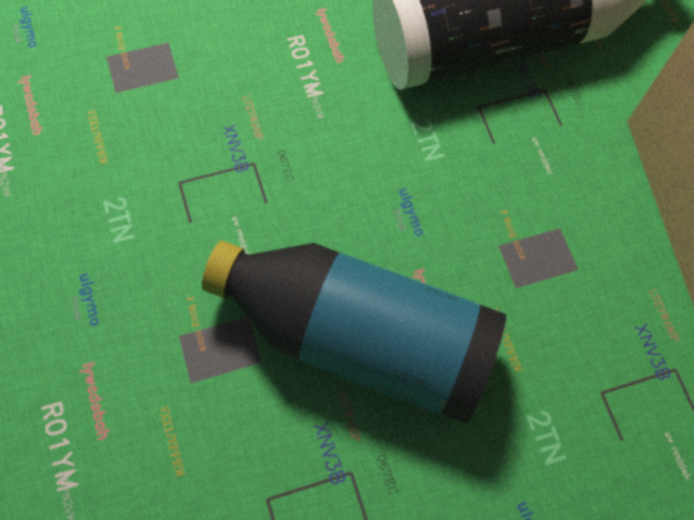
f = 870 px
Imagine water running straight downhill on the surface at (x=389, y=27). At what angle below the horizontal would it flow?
90 deg
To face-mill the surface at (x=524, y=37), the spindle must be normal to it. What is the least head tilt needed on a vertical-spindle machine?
70 deg
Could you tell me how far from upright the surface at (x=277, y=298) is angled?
50 deg
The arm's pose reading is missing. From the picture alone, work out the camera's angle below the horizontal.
68 deg
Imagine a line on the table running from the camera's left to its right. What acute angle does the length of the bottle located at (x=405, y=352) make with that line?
21 deg
